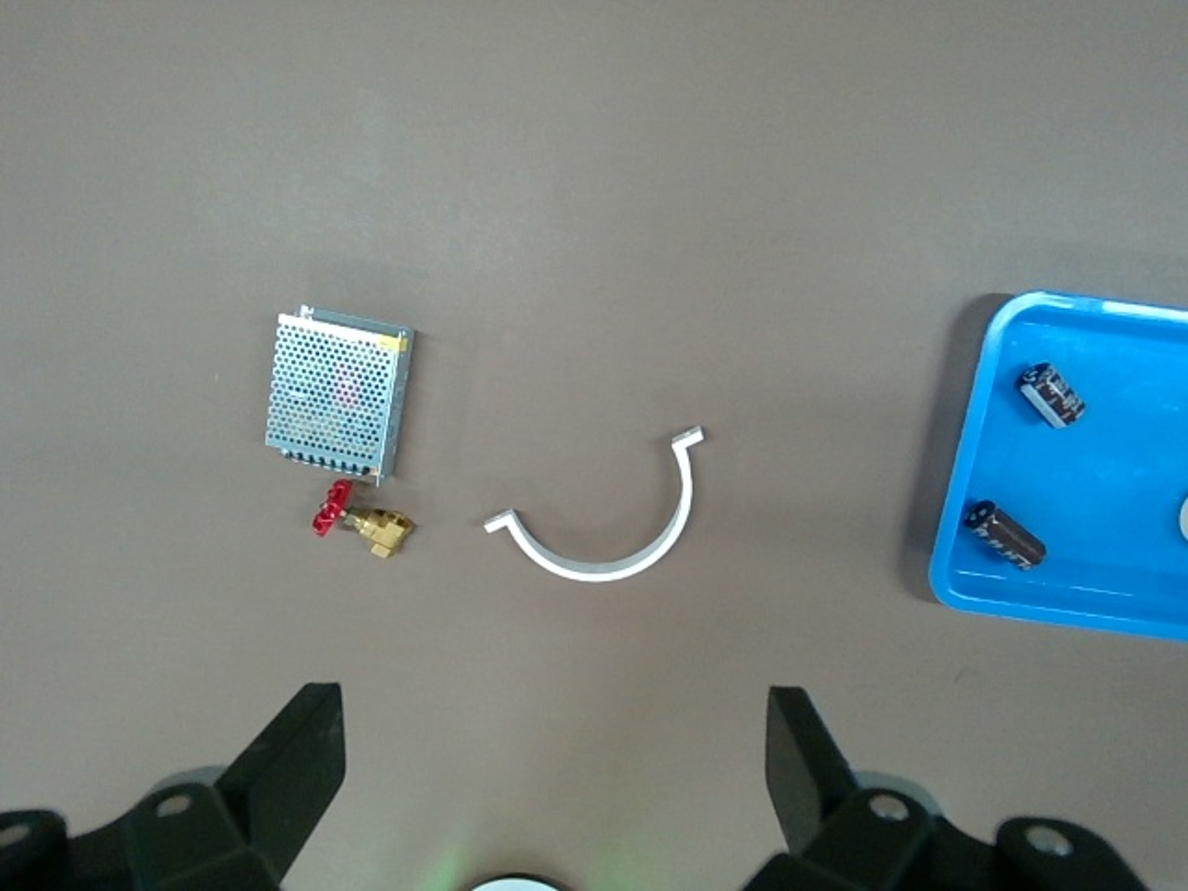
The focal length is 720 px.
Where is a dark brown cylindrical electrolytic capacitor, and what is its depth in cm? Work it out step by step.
Position in the image: (988, 520)
Edges: (971, 507), (1038, 562)
Apparent span = √((1038 - 971)² + (562 - 507)²) = 87 px
True span ≈ 6.8 cm
Depth = focal length · true span / apparent span = 720 · 6.8 / 87 = 56.3 cm
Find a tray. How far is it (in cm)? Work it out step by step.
Position in the image: (1096, 487)
Edges: (1056, 623), (1098, 299)
Apparent span = √((1098 - 1056)² + (623 - 299)²) = 327 px
True span ≈ 26.3 cm
Depth = focal length · true span / apparent span = 720 · 26.3 / 327 = 57.9 cm
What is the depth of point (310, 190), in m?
0.580
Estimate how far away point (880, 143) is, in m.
0.552
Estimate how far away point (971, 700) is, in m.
0.645
